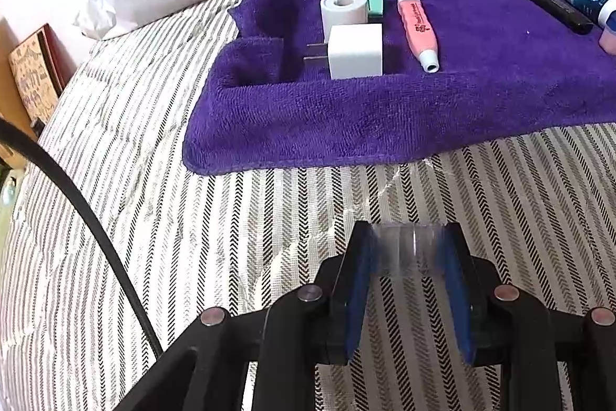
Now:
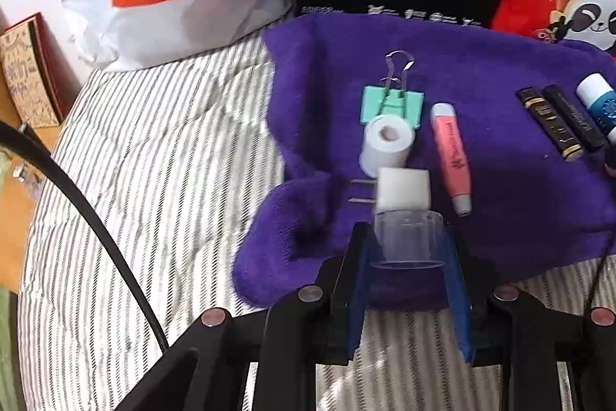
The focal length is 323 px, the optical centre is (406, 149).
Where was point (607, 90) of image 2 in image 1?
out of view
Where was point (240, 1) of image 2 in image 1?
out of view
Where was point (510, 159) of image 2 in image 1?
[485, 33]
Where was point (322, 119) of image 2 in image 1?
[289, 18]
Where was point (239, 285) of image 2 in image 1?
[187, 151]
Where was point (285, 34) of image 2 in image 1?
out of view
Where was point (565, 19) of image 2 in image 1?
out of view
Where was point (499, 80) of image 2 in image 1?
out of view
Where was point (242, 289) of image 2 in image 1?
[189, 155]
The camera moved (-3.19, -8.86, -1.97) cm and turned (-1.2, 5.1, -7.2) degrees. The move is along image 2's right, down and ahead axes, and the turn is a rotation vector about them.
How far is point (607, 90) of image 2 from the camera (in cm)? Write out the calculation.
Match in image 1: out of view, so can't triangulate
Estimated depth ≈ 27.6 cm
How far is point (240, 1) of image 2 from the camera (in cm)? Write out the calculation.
Match in image 1: out of view, so can't triangulate
Estimated depth ≈ 22.5 cm
